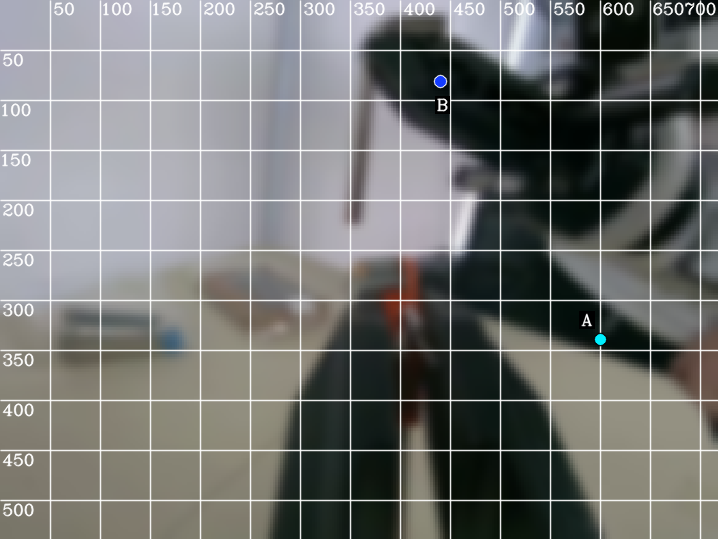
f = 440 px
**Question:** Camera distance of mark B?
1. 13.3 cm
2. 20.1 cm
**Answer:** 1

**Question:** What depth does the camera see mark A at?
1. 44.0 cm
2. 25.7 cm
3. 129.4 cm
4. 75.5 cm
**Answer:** 4

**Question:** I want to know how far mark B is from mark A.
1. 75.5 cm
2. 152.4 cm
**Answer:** 1

